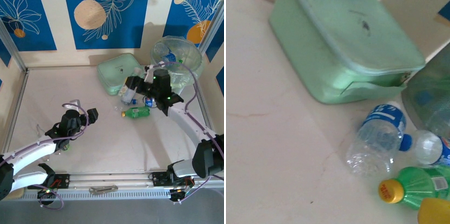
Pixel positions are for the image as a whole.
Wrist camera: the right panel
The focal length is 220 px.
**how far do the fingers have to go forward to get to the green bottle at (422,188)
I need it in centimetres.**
15.4 centimetres.

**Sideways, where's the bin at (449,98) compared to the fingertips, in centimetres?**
26.1 centimetres right.

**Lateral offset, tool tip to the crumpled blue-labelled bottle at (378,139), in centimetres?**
9.0 centimetres right.

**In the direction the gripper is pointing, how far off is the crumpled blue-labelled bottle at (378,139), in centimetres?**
18.0 centimetres.

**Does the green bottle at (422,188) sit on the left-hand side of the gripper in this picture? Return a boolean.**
False

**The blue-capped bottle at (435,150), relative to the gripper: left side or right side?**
Right.

